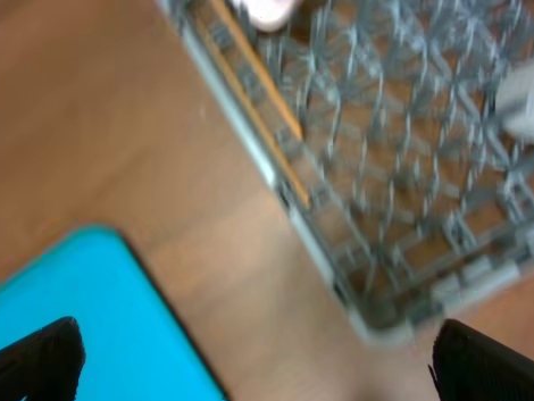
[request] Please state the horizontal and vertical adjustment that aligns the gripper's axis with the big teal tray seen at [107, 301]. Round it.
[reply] left by 7 inches, then down by 9 inches
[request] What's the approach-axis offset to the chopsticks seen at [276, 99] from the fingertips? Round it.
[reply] ~13 inches
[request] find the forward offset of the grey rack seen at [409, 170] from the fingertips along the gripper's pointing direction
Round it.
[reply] ~12 inches
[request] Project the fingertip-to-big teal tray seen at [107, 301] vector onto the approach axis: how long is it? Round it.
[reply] ~11 inches
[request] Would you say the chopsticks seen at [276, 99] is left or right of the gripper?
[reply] right
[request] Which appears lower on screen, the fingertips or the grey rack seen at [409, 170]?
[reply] the fingertips
